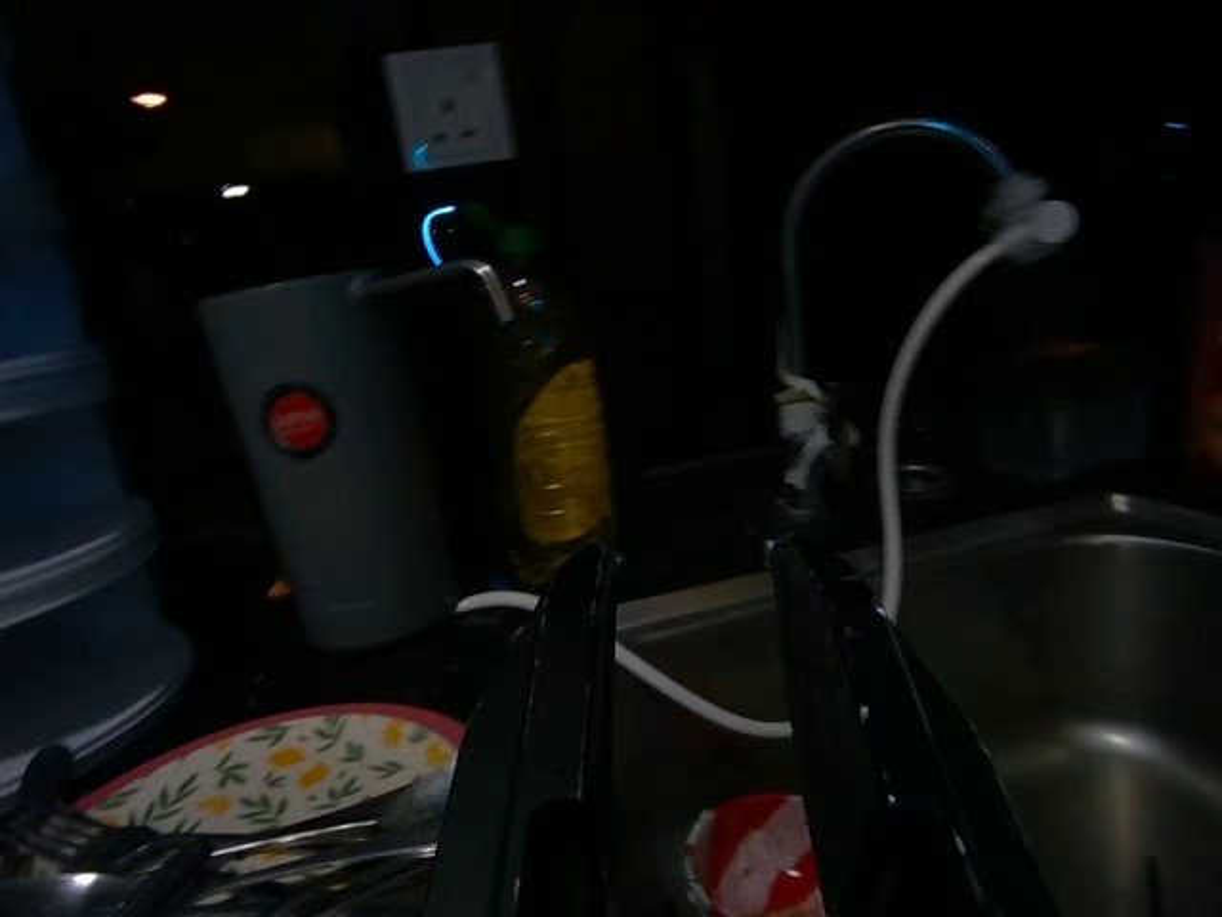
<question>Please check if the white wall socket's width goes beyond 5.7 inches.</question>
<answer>No</answer>
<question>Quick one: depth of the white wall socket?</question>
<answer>Approx. 21.8 inches</answer>
